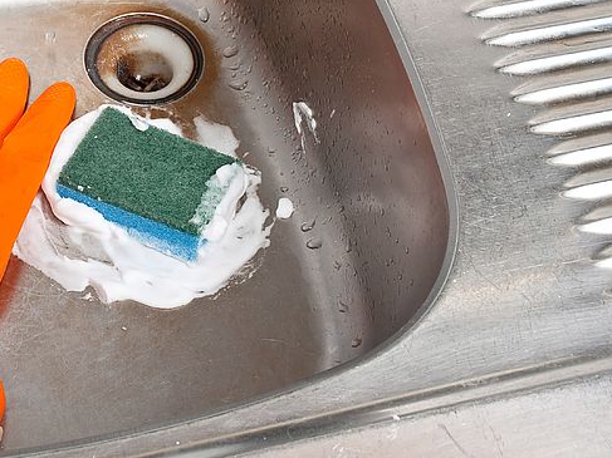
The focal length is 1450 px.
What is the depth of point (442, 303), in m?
0.668
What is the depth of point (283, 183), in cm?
85.9
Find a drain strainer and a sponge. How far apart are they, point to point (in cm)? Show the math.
Drain strainer: at (143, 59), depth ≈ 91.0 cm
Sponge: at (148, 182), depth ≈ 83.3 cm
Offset in the image plane ≈ 7.7 cm
Depth offset = 91.0 − 83.3 = 7.7 cm
Distance = √(offset in the image plane² + depth offset²) = √(7.7² + 7.7²) = 10.9 cm
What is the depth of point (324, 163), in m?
0.843
